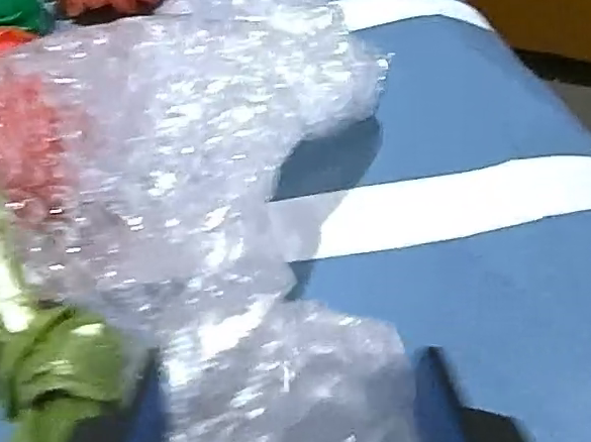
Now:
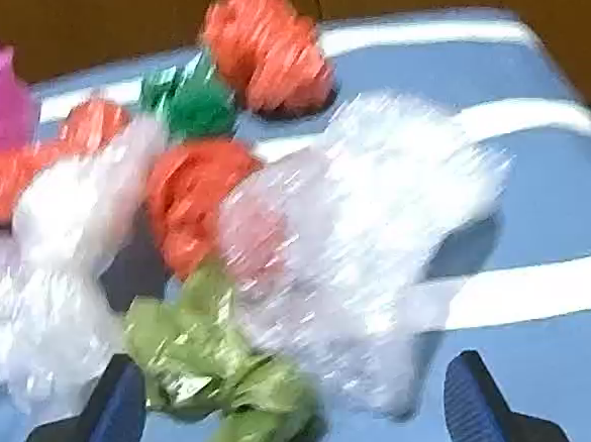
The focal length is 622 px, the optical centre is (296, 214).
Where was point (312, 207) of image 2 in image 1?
[110, 94]
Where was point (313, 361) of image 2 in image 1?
[128, 313]
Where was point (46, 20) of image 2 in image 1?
out of view
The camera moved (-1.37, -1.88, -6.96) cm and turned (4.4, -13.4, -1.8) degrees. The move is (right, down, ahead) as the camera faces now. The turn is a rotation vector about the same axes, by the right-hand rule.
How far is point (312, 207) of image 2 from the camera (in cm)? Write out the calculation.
Match in image 1: (110, 94)
Lens distortion: too large to triangulate
Estimated depth ≈ 23.6 cm
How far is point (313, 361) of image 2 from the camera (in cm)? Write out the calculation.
Match in image 1: (128, 313)
Lens distortion: too large to triangulate
Estimated depth ≈ 21.1 cm
